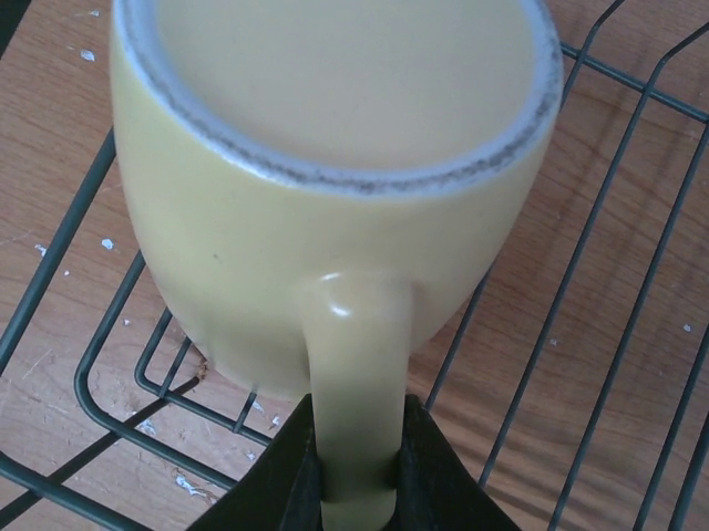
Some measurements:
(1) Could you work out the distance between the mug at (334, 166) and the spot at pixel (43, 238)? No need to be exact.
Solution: 17 cm
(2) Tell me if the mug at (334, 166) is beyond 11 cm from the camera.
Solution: no
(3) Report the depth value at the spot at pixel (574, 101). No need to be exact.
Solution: 19 cm
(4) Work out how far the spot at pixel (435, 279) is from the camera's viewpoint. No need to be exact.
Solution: 7 cm
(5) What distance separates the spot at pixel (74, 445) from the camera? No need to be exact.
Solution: 18 cm
